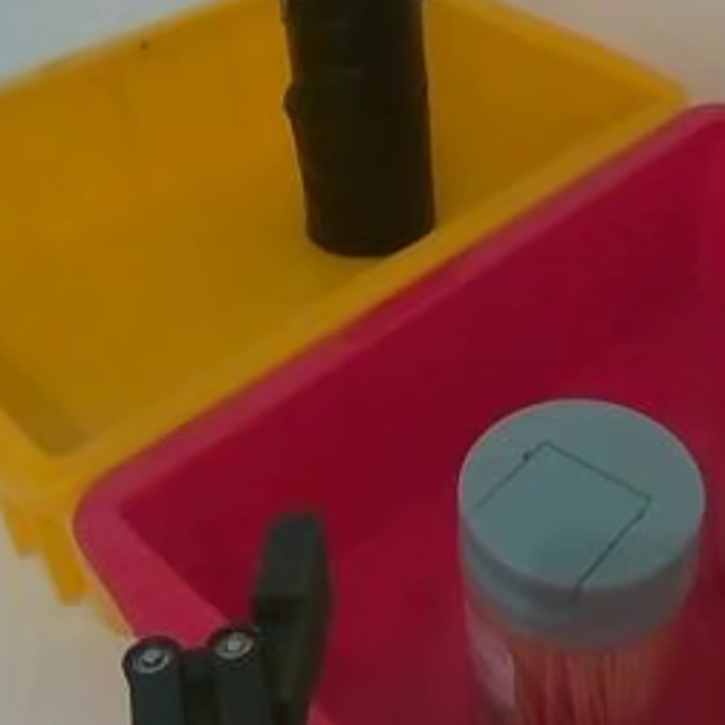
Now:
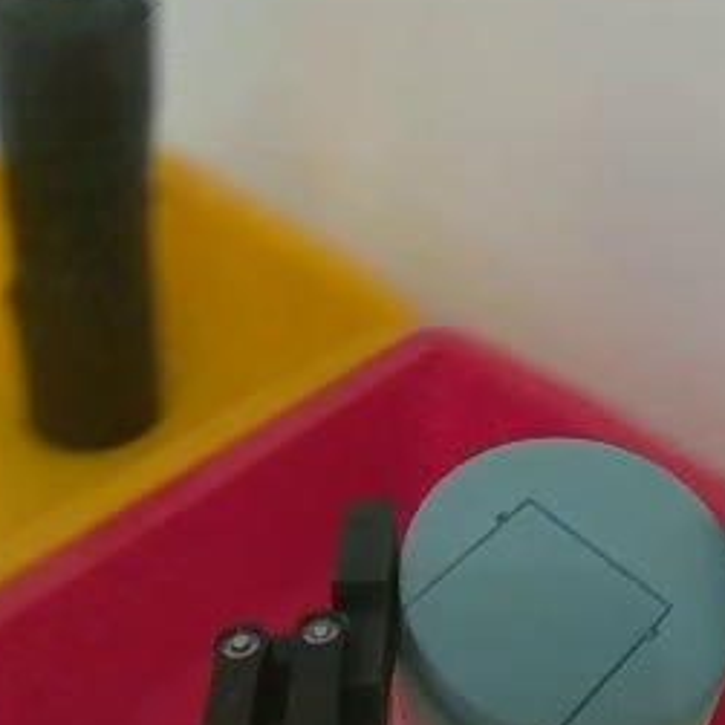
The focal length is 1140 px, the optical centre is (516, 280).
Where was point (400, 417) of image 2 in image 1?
[675, 192]
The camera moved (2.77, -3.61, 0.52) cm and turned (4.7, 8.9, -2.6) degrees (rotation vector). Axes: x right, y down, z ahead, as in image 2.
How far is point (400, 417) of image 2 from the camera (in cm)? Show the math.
Same point in image 1: (675, 192)
Lens distortion: small
Without the rotation = (675, 192) rotated by (-4.7, -8.9, 2.6) degrees = (498, 289)
Disparity in y = 289 - 417 = -128 px
Pixels from centre = 289 - 280 = 9 px
Depth = (focal length * move down - pixels from centre * move ahead) / disparity = (1140 * (-3.61) - 9 * 0.52) / (-128) = (-4115.4 - 4.68) / (-128) = -4120.08 / (-128) = 32.2 cm
